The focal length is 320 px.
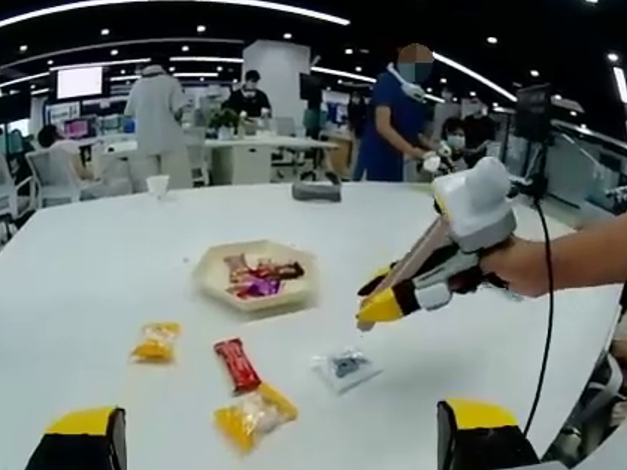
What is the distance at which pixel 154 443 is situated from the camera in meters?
0.22

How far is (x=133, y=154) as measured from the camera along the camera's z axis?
89.48 inches

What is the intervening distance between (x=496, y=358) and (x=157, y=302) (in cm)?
52.0

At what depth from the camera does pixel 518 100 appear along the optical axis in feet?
5.75

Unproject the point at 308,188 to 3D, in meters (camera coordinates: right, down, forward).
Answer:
(-0.016, -0.153, 1.039)

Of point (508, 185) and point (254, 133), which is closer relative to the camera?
point (508, 185)

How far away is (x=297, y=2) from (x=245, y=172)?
2716mm

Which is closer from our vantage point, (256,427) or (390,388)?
(256,427)

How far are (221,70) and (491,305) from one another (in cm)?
660.0

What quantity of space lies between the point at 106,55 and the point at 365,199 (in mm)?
6393

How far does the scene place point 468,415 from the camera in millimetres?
88

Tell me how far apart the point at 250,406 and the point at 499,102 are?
660.0cm

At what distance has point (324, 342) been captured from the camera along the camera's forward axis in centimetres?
40.0

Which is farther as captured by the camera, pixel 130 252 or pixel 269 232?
pixel 269 232

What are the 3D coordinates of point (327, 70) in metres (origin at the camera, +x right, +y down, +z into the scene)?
(0.356, -3.251, 5.679)

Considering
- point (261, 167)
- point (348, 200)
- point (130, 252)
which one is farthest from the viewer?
point (261, 167)

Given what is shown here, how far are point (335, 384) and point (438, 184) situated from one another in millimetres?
236

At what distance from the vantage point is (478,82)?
16.306 feet

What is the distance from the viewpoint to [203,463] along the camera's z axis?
0.700 ft

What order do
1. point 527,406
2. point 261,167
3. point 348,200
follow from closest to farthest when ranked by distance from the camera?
1. point 527,406
2. point 348,200
3. point 261,167

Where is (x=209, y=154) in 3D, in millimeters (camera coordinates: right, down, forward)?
(-1052, -850, 3079)

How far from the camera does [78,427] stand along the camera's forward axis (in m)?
0.07

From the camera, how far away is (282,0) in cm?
339.7
